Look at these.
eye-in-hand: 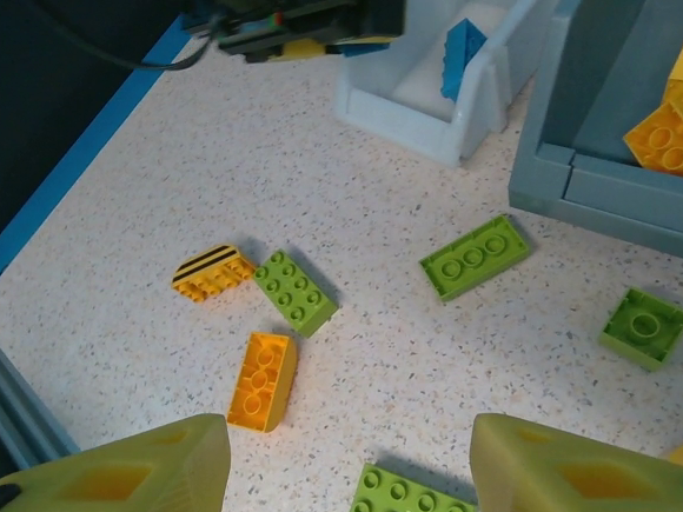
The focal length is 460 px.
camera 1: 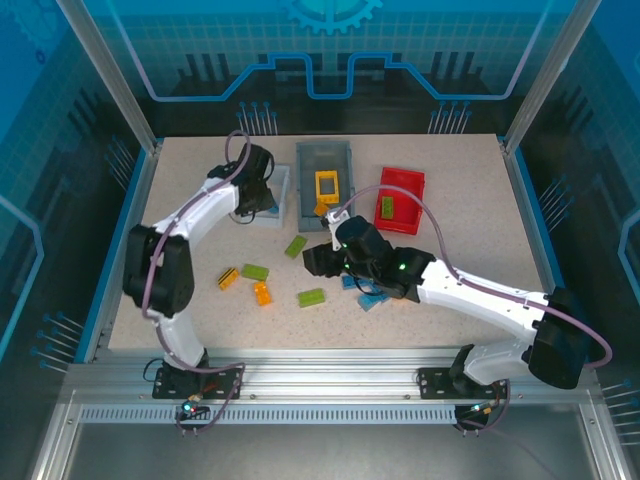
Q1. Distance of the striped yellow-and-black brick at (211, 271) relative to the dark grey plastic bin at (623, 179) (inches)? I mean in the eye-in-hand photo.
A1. 10.8

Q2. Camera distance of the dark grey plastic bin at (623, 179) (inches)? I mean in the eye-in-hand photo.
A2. 9.3

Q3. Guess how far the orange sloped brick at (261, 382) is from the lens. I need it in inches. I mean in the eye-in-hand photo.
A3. 12.3

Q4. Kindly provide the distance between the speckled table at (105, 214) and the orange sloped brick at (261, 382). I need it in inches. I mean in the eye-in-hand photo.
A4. 11.2

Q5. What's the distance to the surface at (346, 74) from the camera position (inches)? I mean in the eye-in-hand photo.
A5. 14.0

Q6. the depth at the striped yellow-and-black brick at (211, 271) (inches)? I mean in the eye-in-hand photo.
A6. 13.9

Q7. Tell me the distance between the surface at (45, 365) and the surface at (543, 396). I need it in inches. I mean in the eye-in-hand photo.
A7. 16.4

